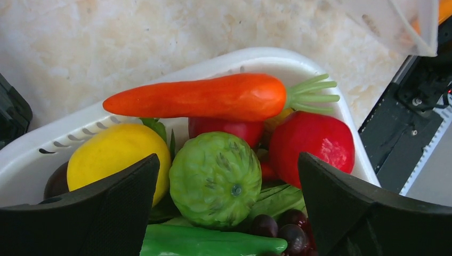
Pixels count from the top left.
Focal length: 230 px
If the red pepper located at x=313, y=133 is nudged a bit to the left in the camera view, does the horizontal gap between it and the yellow lemon located at x=123, y=144 shrink?
yes

In a sideways sweep starting at the far right edge of the camera view, does the gripper line up with the red pepper located at x=313, y=133 before or after its current spot?
before

